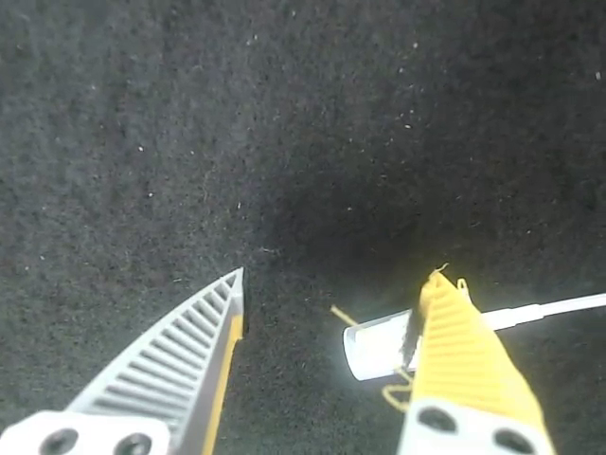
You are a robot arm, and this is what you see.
Operator: What's the distance from my viewpoint to the point at (164, 18), in centimetres?
Robot: 11.5 cm.
Operator: Estimate depth: the point at (321, 221). Give it in centimetres.
Robot: 13.5 cm.
Operator: Can you estimate how far the point at (164, 18) is from the point at (240, 245), in centimetres?
Robot: 6.8 cm.
Operator: Where along the depth axis is the point at (329, 370), counting from the camera, in centimetres?
Robot: 15.5 cm.
Operator: What is the distance between the point at (321, 221) and the point at (330, 266), measured point to point, in centimetres?
Robot: 1.6 cm.
Operator: Which one's further back, the point at (250, 55) or the point at (330, 266)?
Robot: The point at (330, 266).
Operator: depth from camera for the point at (240, 245)
Give it in centimetres.
Robot: 13.8 cm.
